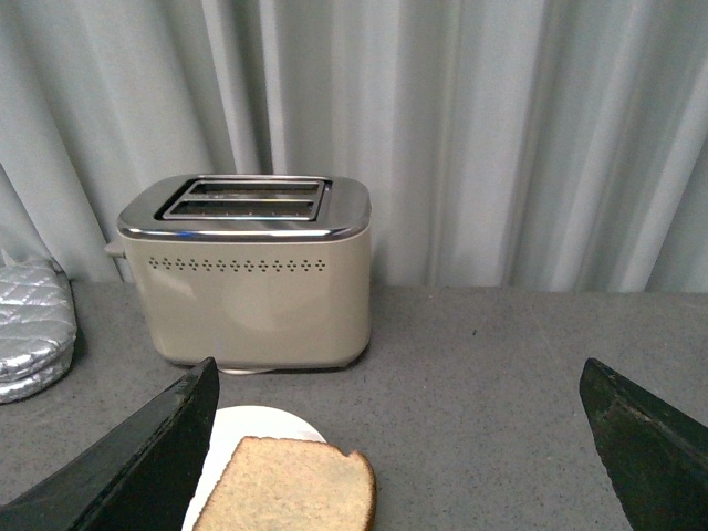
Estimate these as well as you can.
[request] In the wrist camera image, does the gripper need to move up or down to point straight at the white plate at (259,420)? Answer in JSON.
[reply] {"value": "down"}
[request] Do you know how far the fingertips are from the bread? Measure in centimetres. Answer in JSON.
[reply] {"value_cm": 31.0}
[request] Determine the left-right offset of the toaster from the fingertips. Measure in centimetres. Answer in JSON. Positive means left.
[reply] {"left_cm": 10.8}
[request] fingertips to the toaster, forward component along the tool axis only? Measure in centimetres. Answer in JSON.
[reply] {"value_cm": 28.6}
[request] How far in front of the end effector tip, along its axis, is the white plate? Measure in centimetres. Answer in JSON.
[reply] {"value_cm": 22.1}
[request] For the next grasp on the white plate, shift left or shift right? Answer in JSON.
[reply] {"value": "left"}
